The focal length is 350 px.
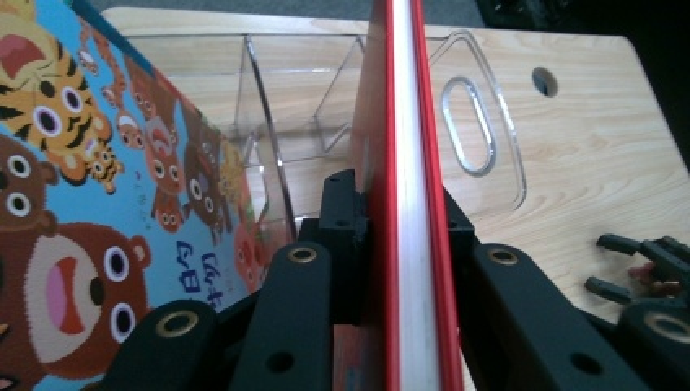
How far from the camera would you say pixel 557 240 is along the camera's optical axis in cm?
43.7

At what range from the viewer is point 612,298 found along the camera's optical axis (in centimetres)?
41.9

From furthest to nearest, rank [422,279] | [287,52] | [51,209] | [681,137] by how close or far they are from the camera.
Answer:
[681,137]
[287,52]
[51,209]
[422,279]

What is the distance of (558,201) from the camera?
1.498 ft

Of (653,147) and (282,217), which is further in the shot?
(653,147)

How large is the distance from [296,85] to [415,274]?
1.097 ft

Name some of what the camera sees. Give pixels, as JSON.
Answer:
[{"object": "clear plastic book stand", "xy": [479, 123]}]

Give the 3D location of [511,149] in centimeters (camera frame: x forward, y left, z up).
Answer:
(24.5, -11.6, 3.2)

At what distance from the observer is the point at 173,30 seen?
34.4cm

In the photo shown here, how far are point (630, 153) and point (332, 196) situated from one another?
623 millimetres

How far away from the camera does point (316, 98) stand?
1.228 ft

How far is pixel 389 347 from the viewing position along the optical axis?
6.1 centimetres

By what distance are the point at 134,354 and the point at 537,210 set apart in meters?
0.473

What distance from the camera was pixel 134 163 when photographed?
139mm

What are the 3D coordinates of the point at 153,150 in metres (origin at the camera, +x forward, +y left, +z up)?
(0.157, 0.085, 0.020)

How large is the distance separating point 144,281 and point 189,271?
37 millimetres

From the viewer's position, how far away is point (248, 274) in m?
0.247

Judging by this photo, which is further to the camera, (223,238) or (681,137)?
(681,137)
